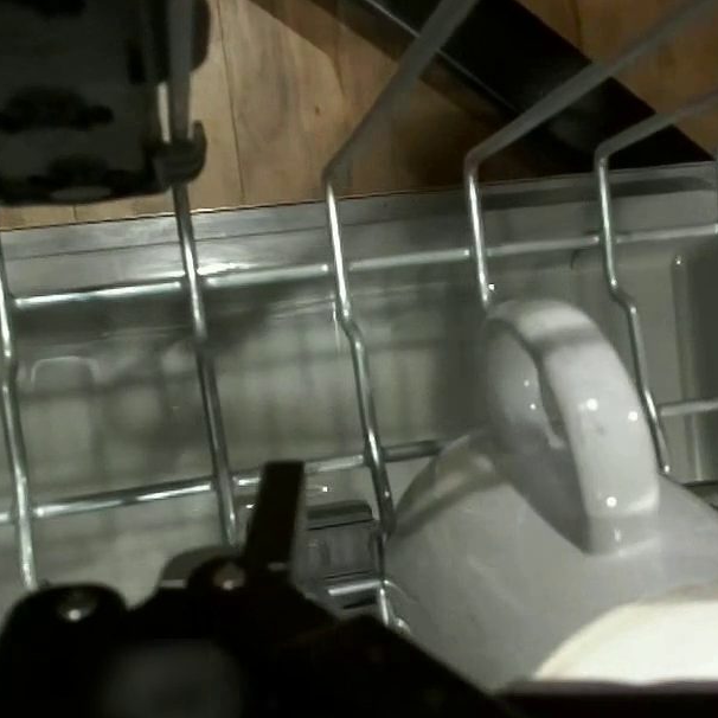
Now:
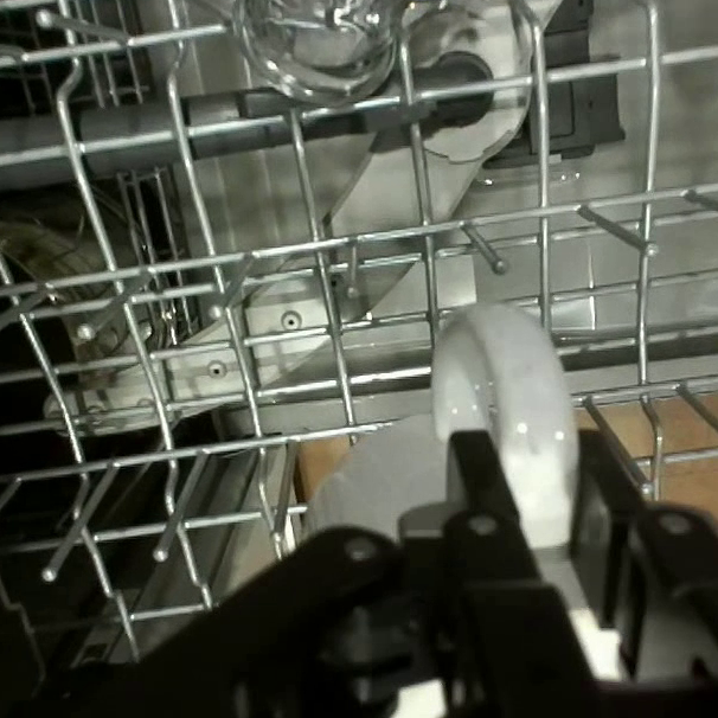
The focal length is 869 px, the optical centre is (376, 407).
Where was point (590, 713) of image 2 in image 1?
on the gripper
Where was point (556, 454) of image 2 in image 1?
moved
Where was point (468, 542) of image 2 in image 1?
on the gripper
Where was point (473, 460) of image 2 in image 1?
on the gripper
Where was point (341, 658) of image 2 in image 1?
on the gripper
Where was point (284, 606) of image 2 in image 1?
on the gripper
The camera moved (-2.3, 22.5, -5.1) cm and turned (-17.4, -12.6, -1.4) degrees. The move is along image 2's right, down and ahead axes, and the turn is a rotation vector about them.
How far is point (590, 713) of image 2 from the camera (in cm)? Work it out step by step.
Same point in image 1: it moves with the camera, so can't triangulate
Depth ≈ 8.2 cm
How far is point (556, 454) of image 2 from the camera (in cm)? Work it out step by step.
Same point in image 1: it moved, so can't triangulate
Depth ≈ 15.9 cm
